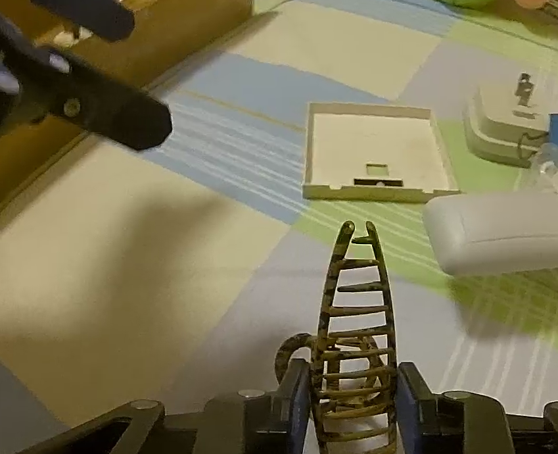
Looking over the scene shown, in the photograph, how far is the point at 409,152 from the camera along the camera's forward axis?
0.285m

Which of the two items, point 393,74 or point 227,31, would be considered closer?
point 393,74

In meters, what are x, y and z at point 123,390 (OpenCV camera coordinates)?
(-0.063, 0.063, 0.181)

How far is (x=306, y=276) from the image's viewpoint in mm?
220

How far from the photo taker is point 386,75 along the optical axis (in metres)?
0.359

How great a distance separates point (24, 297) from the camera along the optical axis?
0.214 m

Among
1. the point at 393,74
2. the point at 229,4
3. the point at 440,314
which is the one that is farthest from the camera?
the point at 229,4

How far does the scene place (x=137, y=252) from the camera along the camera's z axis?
0.763 ft

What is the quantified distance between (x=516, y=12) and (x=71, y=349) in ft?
1.791

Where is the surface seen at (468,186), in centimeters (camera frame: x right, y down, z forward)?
(10.7, -2.4, 26.6)

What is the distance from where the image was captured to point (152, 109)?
148 millimetres

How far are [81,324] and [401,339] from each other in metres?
0.139

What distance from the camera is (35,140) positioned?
28.1 centimetres

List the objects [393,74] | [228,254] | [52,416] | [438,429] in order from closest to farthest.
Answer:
1. [438,429]
2. [52,416]
3. [228,254]
4. [393,74]

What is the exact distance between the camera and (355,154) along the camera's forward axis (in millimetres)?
284

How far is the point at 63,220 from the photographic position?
25.1 cm

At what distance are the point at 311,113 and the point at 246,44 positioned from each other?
0.131m

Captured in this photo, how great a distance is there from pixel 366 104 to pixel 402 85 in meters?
0.055

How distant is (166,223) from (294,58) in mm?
199

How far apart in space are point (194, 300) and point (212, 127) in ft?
0.441

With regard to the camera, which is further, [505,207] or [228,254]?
[228,254]

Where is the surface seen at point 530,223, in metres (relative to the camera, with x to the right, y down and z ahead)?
(0.099, -0.002, 0.178)

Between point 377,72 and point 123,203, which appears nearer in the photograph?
point 123,203
